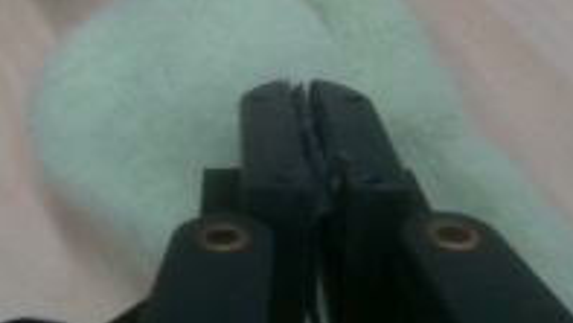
Estimate depth: the spot at [495, 68]. In centimetres, please.
16.0

Length of the straight line joining the spot at [193, 170] and the green cloth at [164, 91] in centimetres?
2.3

The spot at [495, 68] and the spot at [335, 158]: distance in centimetres?
9.2

